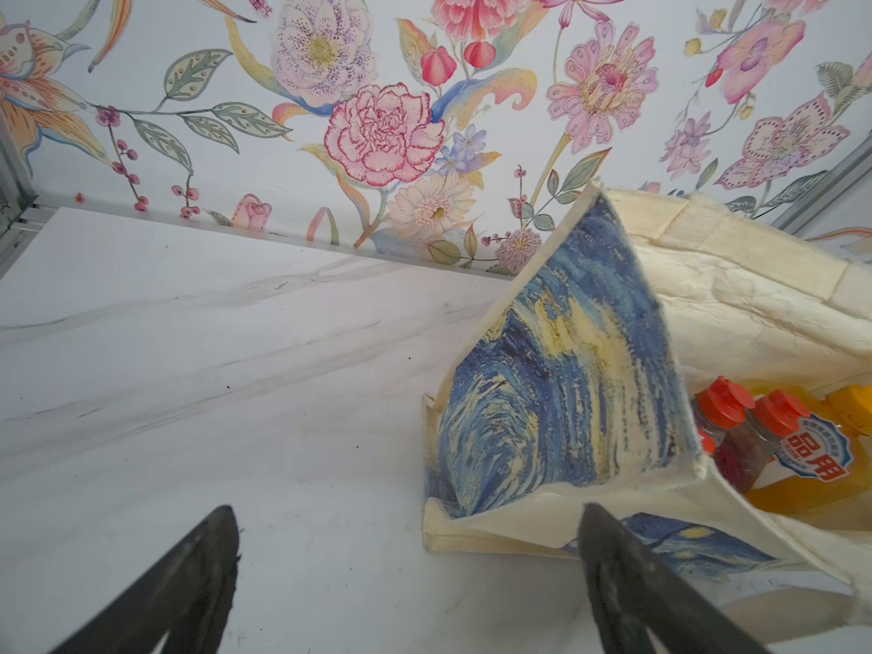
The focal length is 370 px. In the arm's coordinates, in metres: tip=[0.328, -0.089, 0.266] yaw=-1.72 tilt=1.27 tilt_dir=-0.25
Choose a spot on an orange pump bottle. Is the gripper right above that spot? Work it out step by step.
Orange pump bottle: pixel (824, 471)
Going straight down, the gripper lands at: (303, 645)
Error right in the image ~ 0.378 m
Error up in the image ~ 0.094 m
Image right, in the arm's axes = (cos(yaw), sin(yaw)) = (cos(-1.72), sin(-1.72)) = (-0.149, -0.989)
Image up, in the arm's axes = (-sin(yaw), cos(yaw)) = (0.989, -0.149)
Move = error right * image right + error up * image up = 0.378 * (-0.149, -0.989) + 0.094 * (0.989, -0.149) = (0.037, -0.388) m
Target = tip + move = (0.328, -0.089) + (0.037, -0.388) = (0.365, -0.477) m
Length of the move = sqrt(0.037**2 + (-0.388)**2) = 0.390 m
Lined up (within 0.02 m)? 0.390 >= 0.02, so no
